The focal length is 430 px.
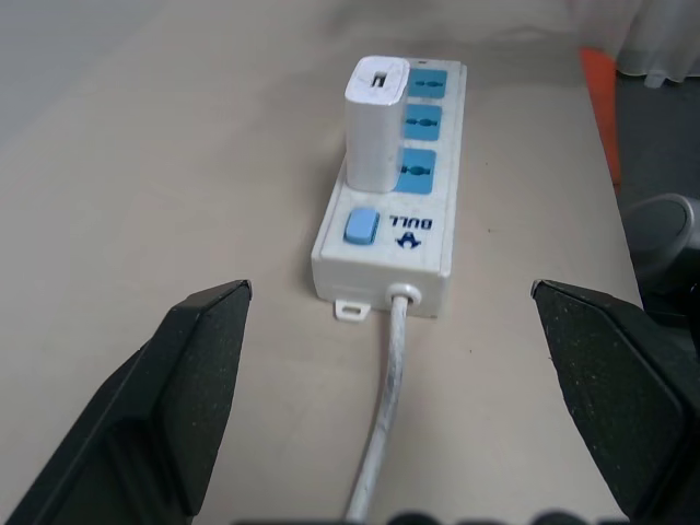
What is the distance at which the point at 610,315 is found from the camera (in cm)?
7.3

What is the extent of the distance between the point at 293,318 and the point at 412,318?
0.052 meters

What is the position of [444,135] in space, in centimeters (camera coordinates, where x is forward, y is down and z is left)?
(21.2, -6.4, -4.7)

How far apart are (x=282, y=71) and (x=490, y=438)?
0.276m

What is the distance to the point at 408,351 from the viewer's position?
0.180 metres

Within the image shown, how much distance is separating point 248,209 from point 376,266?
3.61 inches

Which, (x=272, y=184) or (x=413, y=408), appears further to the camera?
(x=272, y=184)

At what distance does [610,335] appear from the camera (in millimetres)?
72

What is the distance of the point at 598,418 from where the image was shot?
0.245 feet

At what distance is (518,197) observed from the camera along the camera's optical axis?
0.231m

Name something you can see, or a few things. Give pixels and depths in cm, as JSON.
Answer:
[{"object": "switch", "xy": [361, 225], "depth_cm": 17.5}, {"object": "charger", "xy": [377, 127], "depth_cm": 16.5}]

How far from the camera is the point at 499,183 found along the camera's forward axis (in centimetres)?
23.8

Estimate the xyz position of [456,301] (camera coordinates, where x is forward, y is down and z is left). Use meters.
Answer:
(0.195, 0.017, -0.048)

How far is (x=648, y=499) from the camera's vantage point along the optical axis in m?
0.062

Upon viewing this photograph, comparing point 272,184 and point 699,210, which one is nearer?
point 272,184

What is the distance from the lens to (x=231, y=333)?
0.088m

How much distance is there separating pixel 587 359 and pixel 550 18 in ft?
1.249

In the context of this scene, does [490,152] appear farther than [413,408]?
Yes
